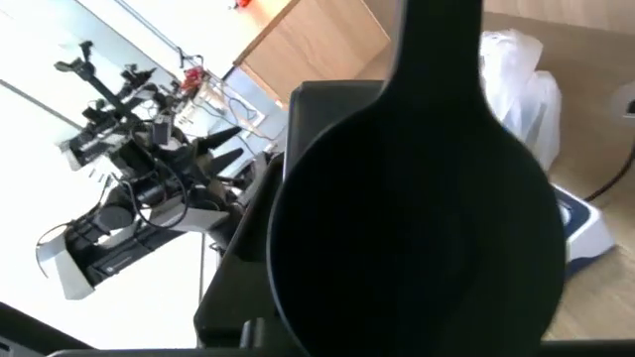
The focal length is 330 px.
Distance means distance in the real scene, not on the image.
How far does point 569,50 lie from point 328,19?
1.647 ft

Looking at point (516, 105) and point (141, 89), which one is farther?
point (141, 89)

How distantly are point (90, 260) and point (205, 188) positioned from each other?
252 millimetres

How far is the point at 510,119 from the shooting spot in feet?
1.286

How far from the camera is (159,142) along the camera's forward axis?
0.530 meters

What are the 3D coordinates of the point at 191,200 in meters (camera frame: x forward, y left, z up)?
(0.584, 0.221, -0.044)

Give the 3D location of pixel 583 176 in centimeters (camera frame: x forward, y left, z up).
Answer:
(37.3, -31.4, 0.0)

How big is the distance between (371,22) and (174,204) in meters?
0.635

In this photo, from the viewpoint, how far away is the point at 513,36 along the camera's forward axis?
0.391 m

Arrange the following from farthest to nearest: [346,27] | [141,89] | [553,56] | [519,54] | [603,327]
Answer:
[141,89] → [346,27] → [553,56] → [519,54] → [603,327]

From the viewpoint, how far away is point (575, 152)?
1.297 ft

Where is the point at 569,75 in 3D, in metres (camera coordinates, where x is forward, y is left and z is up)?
(0.463, -0.367, 0.145)

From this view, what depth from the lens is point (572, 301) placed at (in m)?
0.319

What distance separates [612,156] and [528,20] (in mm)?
328

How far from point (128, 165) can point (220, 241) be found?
21.7 cm

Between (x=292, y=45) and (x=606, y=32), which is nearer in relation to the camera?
(x=606, y=32)

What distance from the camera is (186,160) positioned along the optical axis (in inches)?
21.87

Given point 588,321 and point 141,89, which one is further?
point 141,89

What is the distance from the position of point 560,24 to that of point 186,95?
7.741 feet

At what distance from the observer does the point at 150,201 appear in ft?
1.863

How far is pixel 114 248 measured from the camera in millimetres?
595

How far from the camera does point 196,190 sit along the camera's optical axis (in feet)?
1.916

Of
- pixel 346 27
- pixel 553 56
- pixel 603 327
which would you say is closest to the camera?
pixel 603 327
